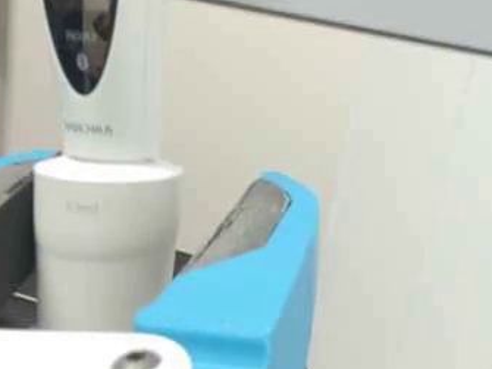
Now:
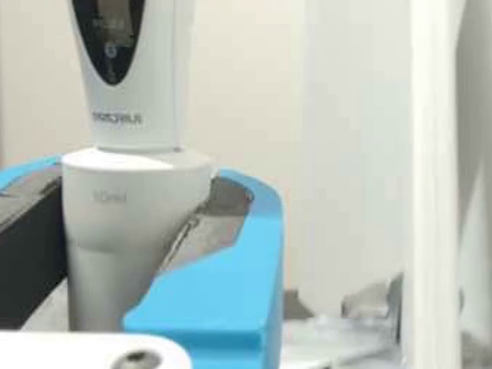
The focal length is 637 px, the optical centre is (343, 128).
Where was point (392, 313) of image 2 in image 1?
out of view
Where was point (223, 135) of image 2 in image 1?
[255, 77]
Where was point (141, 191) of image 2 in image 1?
moved
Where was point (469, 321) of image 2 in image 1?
out of view
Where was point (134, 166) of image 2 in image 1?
moved
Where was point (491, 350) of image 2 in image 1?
out of view
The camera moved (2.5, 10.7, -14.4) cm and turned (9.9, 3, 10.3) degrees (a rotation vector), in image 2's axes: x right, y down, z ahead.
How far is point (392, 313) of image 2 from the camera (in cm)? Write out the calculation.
Same point in image 1: out of view, so can't triangulate
Depth ~ 36.3 cm
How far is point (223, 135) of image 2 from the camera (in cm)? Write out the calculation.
Same point in image 1: (255, 77)
Lens distortion: small
Corrected for the turn = (255, 77) rotated by (-9.9, -3, -10.3) degrees = (223, 207)
Shift in y = 207 - 135 = 72 px
Pixels from centre = 207 - 128 = 79 px
Depth = (focal length * move down - pixels from centre * move ahead) / shift = (637 * 10.7 - 79 * (-14.4)) / 72 = (6815.9 - (-1137.6)) / 72 = 7953.5 / 72 = 110.5 cm
